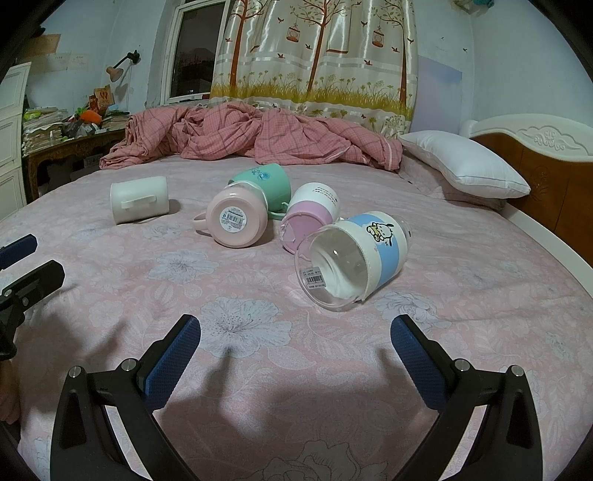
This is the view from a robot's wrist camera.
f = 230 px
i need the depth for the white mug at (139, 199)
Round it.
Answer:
31 centimetres.
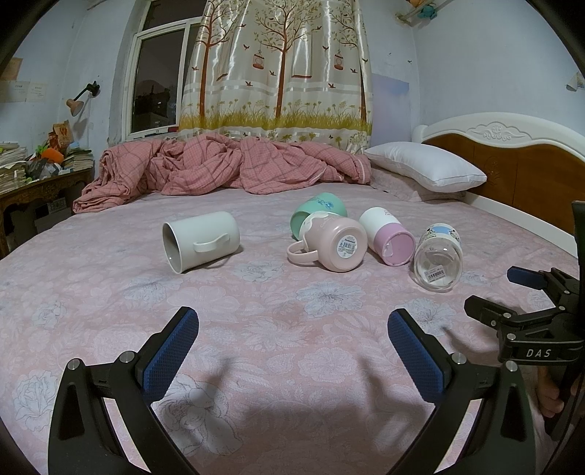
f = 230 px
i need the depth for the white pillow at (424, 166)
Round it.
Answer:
79 centimetres.
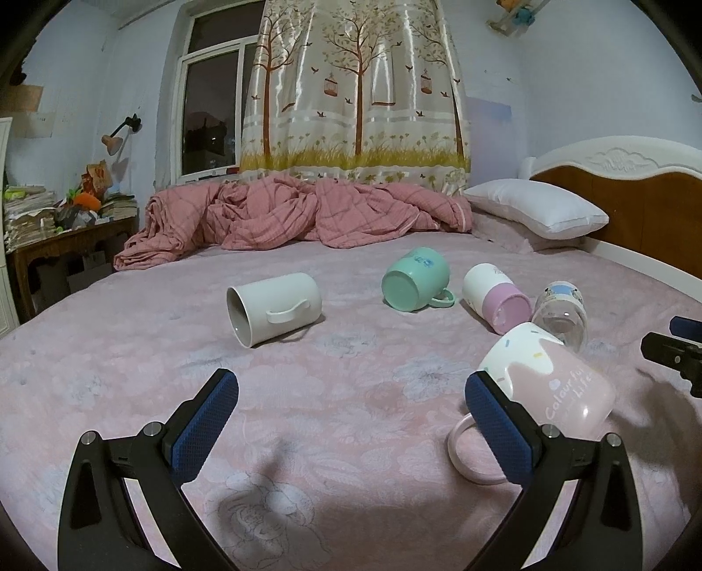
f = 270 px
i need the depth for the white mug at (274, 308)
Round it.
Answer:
31 centimetres.
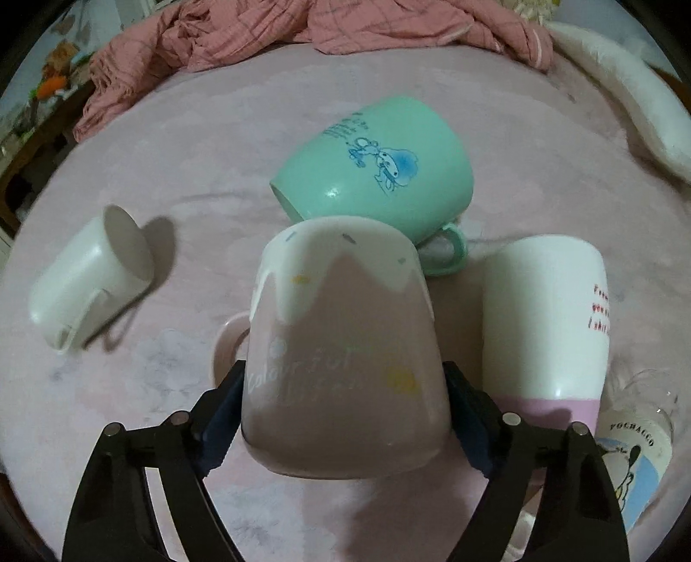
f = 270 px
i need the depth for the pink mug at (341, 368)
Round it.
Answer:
7 centimetres.
